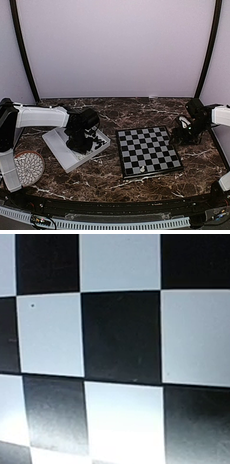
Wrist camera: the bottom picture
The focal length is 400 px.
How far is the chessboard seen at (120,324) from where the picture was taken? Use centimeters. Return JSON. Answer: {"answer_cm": 14.2}
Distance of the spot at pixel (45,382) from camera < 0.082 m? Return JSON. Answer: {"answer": false}
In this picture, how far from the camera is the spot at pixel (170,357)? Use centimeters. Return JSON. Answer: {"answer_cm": 13.5}
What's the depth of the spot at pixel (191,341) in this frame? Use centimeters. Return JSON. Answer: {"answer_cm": 13.0}
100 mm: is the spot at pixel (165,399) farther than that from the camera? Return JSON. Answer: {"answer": true}
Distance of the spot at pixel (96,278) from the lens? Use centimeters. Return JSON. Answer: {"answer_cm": 14.4}
